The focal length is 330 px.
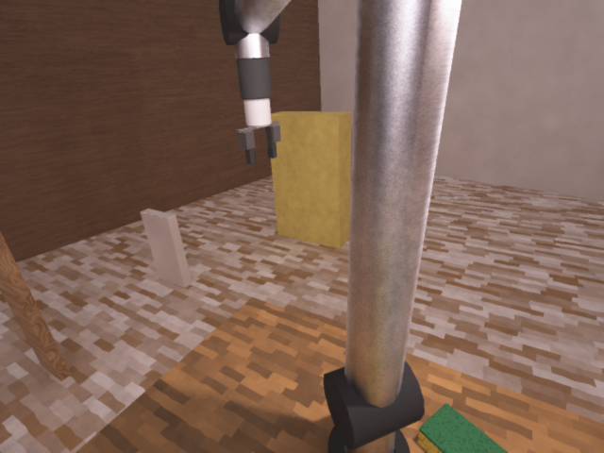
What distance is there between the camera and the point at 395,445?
482mm

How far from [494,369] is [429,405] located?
1009 millimetres

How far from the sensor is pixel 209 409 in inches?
23.27

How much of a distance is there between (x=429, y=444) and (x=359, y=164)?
46.2 centimetres

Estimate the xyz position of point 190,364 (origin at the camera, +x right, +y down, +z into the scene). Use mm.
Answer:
(-235, 290, 686)

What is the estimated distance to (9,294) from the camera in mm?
1271

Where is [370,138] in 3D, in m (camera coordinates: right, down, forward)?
(0.053, -0.068, 0.252)

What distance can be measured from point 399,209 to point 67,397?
166.8 centimetres

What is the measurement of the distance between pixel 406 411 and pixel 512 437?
26.0 cm

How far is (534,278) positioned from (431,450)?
71.48 inches

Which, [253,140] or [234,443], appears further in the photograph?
[253,140]

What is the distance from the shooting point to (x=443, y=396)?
0.587 m

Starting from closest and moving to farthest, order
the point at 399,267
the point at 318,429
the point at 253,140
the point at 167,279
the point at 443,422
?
1. the point at 399,267
2. the point at 443,422
3. the point at 318,429
4. the point at 253,140
5. the point at 167,279

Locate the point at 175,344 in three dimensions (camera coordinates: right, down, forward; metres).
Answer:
(-0.615, 0.574, 1.584)

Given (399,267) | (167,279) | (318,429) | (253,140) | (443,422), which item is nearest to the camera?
(399,267)

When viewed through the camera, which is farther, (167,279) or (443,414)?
(167,279)

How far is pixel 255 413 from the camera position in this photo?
57.8 cm

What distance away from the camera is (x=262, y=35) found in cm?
63.6

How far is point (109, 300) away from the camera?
1.940 m

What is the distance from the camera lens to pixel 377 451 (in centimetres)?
43.1

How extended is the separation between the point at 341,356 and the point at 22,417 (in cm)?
140.2

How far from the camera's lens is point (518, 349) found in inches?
56.70
